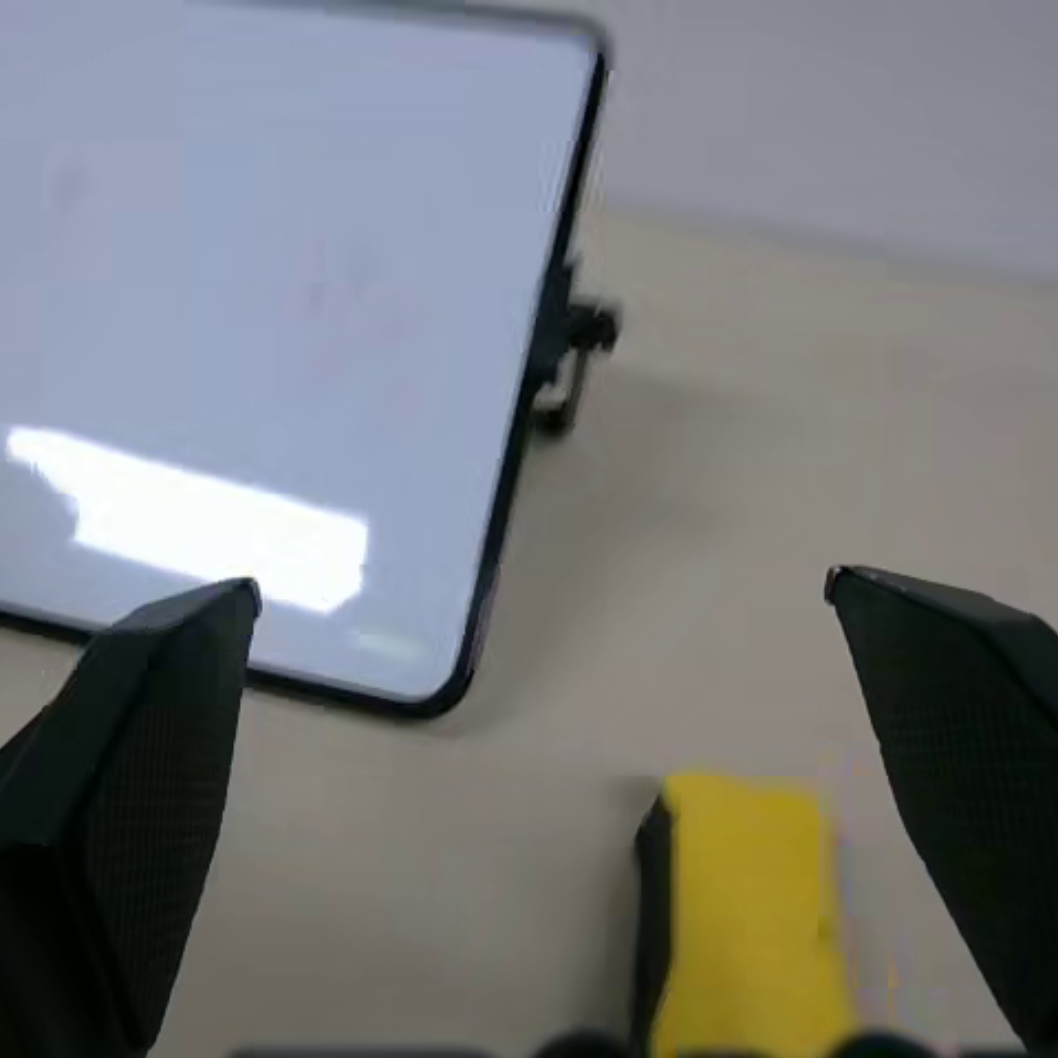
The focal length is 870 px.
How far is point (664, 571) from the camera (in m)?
0.240
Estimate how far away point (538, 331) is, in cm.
21.9
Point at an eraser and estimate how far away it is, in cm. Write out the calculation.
Location: (746, 909)
Opposite edges: (640, 915), (838, 915)
Size in pixels = 838 - 640 = 198 px
Real size ≈ 3.7 cm
Depth = focal length * real size / size in pixels = 870 * 3.7 / 198 = 16.3 cm
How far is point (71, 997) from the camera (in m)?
0.062
